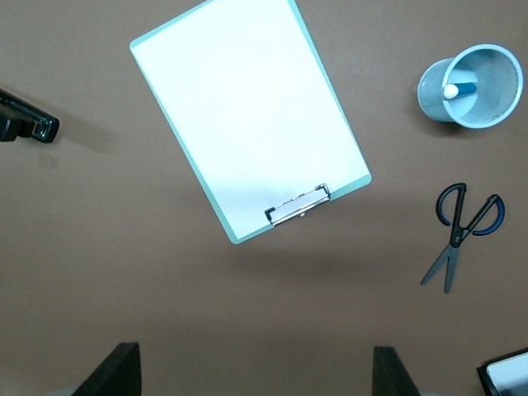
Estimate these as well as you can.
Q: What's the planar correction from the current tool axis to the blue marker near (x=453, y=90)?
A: 19.1 centimeters right, then 15.7 centimeters up.
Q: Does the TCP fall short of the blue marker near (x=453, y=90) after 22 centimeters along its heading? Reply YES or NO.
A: YES.
